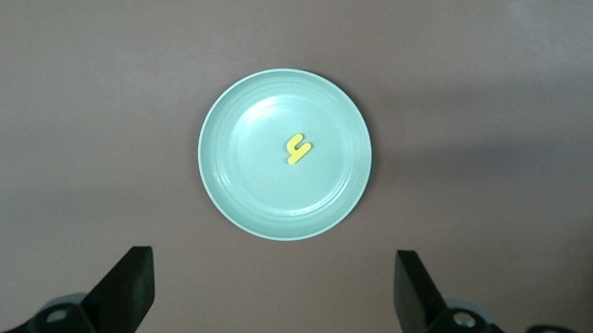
Q: how far are the fingertips from the plate near (287, 158)? In inches, please.
13 inches
